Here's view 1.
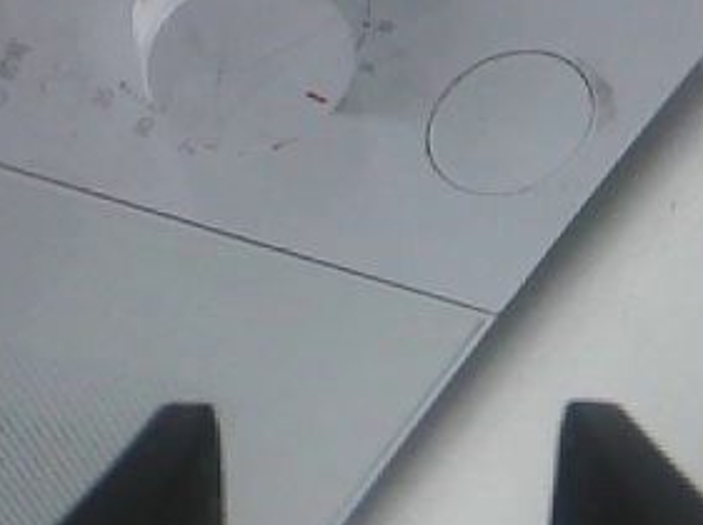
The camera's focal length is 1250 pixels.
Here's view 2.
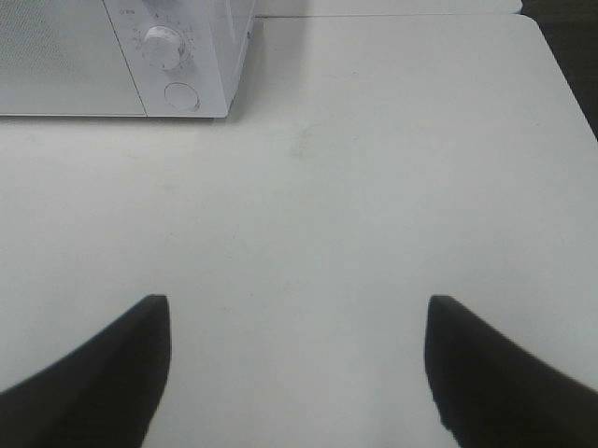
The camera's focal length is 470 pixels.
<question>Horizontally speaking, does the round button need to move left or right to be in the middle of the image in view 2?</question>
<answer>right</answer>
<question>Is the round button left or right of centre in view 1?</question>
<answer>right</answer>
